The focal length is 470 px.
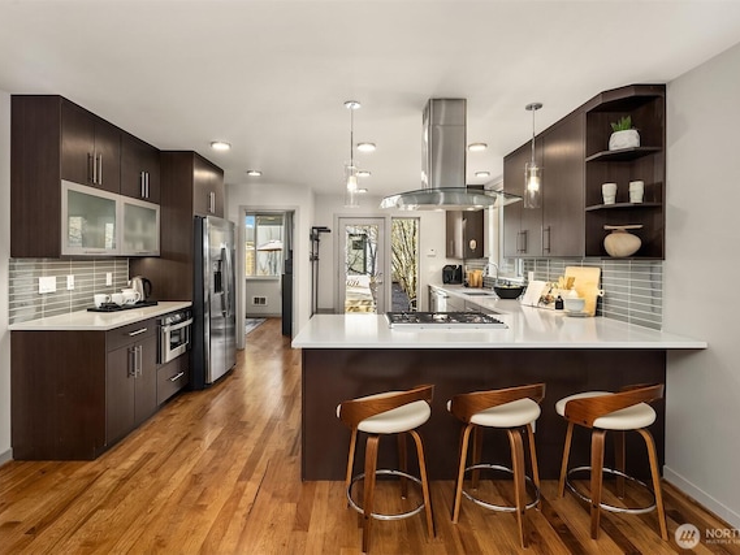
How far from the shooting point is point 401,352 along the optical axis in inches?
106

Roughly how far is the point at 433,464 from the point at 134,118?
10.6 feet

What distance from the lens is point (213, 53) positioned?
238 centimetres

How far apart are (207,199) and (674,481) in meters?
4.64

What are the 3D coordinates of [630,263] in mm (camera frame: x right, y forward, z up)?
(1758, 3111, 97)

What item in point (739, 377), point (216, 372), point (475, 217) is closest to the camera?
point (739, 377)

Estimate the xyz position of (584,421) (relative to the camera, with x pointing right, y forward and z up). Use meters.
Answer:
(1.01, 2.17, -0.68)

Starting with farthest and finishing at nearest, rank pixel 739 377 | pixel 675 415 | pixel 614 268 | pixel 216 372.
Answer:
pixel 216 372, pixel 614 268, pixel 675 415, pixel 739 377

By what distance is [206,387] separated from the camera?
468 cm

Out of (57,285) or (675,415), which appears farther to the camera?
(57,285)

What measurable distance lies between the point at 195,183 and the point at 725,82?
422cm

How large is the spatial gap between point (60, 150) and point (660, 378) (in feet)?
13.2

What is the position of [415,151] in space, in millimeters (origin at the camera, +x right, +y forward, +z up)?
(438, 4457, 1211)

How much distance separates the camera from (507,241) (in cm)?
475

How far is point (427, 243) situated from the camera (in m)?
7.48

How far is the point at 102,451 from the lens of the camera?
3113mm

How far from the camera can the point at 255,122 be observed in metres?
3.58

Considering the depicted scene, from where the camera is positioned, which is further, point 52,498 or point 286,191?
point 286,191

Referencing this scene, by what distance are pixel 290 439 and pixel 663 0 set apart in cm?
325

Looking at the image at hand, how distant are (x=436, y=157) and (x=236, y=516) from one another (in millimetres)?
2419

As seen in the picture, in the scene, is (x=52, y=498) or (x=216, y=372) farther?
(x=216, y=372)

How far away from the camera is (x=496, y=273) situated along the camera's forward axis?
19.8 ft

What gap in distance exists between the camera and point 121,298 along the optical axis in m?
3.88
